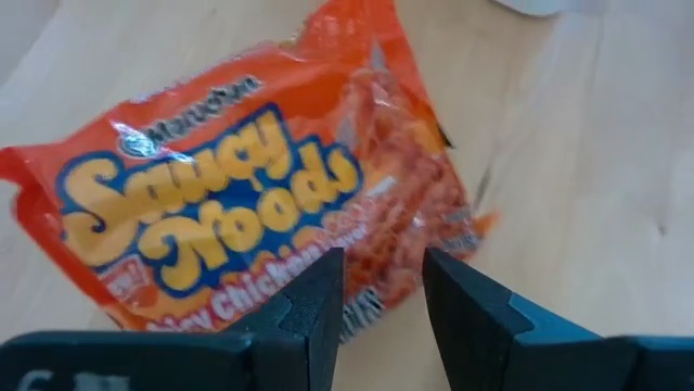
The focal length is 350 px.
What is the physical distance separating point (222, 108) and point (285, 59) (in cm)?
2.8

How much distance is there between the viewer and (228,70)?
11.5 cm

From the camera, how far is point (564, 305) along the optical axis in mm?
159

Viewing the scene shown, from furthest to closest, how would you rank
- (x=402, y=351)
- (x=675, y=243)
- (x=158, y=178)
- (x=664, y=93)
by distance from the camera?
(x=664, y=93) > (x=675, y=243) > (x=402, y=351) > (x=158, y=178)

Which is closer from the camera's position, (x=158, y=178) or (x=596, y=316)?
(x=158, y=178)

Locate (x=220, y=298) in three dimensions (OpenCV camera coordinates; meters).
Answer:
(-0.039, 0.030, 0.106)

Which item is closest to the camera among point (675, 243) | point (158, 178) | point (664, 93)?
point (158, 178)

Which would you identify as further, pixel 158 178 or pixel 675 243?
pixel 675 243

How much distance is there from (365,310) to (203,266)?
5.4 cm

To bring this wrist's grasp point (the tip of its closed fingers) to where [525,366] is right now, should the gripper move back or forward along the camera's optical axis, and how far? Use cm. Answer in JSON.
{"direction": "back", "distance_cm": 5.5}

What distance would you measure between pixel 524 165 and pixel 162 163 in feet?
0.528

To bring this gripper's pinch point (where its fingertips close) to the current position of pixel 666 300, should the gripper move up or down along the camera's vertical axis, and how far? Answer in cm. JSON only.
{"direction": "down", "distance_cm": 2.8}

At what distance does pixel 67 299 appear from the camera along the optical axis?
0.146m

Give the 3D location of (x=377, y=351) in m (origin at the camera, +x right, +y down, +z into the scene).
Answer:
(0.012, 0.065, 0.149)

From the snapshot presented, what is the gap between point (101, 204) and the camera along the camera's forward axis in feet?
0.329

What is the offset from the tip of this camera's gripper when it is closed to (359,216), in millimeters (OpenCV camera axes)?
(-7, -13, 9)

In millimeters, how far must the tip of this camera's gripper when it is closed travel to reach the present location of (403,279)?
20

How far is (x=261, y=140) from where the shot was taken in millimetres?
112

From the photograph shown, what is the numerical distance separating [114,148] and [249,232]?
0.153 ft

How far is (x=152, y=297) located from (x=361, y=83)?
96 millimetres

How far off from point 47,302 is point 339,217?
0.132 metres

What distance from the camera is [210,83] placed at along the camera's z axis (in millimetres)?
112

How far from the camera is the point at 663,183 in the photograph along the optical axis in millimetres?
178

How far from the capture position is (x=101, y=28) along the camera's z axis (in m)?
0.181

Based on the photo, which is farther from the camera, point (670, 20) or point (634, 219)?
point (670, 20)

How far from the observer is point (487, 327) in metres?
0.066

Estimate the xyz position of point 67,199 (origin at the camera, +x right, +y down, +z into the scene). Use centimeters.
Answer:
(-8.0, 0.0, 9.8)
